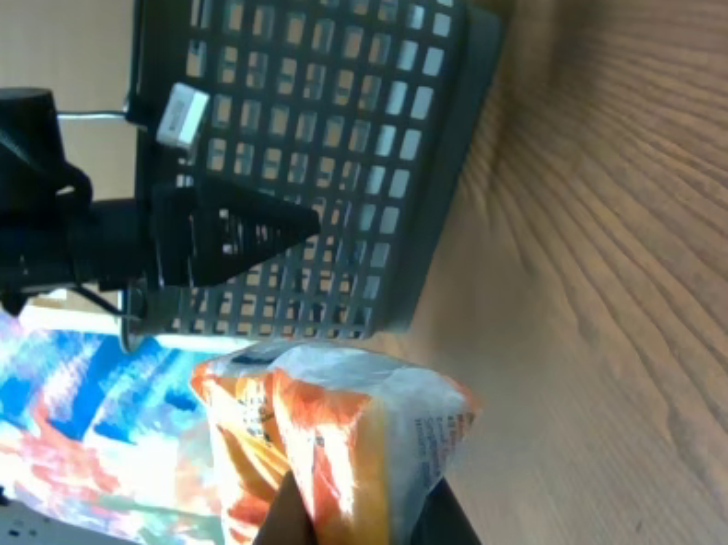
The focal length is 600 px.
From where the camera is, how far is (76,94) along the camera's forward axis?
0.883 m

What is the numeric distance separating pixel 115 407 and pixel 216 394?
1129mm

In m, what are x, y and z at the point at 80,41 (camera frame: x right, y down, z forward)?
(-0.410, -0.334, 0.860)

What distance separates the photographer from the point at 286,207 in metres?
0.384

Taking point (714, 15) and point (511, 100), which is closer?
point (714, 15)

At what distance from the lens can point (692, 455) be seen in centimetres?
21.4

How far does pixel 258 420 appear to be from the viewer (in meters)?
0.100

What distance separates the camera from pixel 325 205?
52.8 centimetres

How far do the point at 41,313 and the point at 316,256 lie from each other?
2.317 feet

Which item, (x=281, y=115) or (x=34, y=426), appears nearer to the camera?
(x=281, y=115)

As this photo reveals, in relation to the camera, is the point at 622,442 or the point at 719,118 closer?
the point at 719,118

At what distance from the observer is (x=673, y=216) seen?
0.249 meters

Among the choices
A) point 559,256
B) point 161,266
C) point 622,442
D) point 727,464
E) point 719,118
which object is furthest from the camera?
point 161,266

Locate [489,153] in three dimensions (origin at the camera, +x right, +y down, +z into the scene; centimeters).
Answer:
(9.9, -9.4, 47.9)

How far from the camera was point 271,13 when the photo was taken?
0.449m

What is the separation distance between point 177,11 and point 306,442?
426 millimetres

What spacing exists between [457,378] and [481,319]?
0.054m

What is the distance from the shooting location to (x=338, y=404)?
7.6 centimetres

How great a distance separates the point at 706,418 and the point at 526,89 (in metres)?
0.280

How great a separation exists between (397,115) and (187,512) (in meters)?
1.060

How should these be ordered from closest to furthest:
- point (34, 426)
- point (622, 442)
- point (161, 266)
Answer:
point (622, 442), point (161, 266), point (34, 426)

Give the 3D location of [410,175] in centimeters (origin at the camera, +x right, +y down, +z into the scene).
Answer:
(4.0, -8.4, 52.9)

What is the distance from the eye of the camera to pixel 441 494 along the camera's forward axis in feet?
0.253
